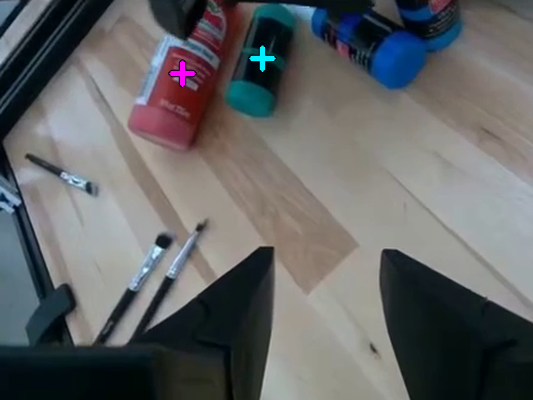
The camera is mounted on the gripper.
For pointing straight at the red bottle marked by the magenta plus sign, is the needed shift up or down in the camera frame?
up
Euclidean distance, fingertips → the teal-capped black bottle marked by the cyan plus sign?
about 214 mm
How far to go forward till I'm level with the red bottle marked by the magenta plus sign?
about 221 mm
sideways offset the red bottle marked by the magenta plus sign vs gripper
91 mm left
